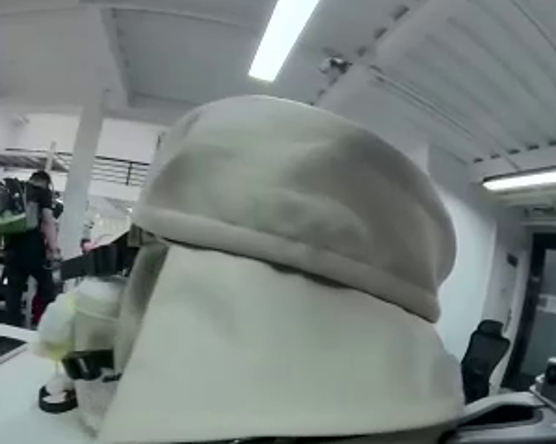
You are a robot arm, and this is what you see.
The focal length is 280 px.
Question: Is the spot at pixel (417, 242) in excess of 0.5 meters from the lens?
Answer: no

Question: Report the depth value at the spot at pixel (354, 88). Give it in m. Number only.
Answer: 2.659

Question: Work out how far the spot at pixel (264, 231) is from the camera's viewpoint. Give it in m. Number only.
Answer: 0.185

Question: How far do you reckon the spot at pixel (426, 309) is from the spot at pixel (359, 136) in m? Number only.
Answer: 0.144

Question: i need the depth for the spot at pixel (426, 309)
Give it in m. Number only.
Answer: 0.231

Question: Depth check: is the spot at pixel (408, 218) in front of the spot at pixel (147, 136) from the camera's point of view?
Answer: yes

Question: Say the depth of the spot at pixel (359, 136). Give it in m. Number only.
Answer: 0.220

